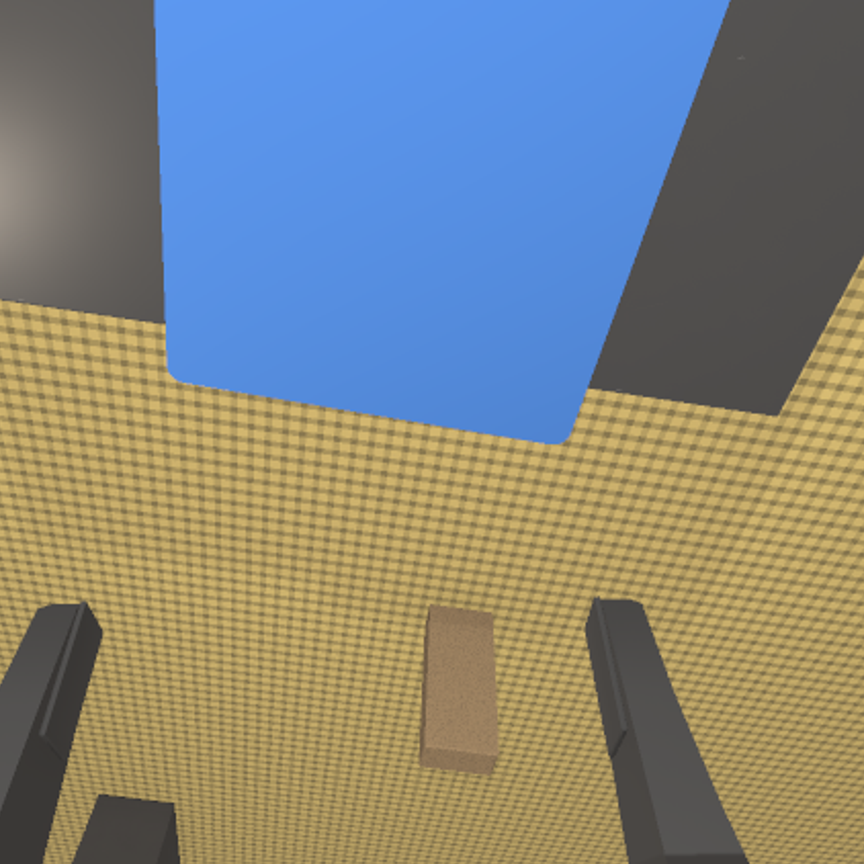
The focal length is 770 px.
The side-to-side move that centers the gripper on the surface at <285, 195> is 4.4 centimetres left.
Distance from the fingertips to the surface at <426, 72>: 29.3 centimetres.
The surface at <285, 195> lies ahead of the gripper tips, along the gripper axis, by 28.7 centimetres.
The distance separating the surface at <676, 119> from the fingertips is 31.4 centimetres.
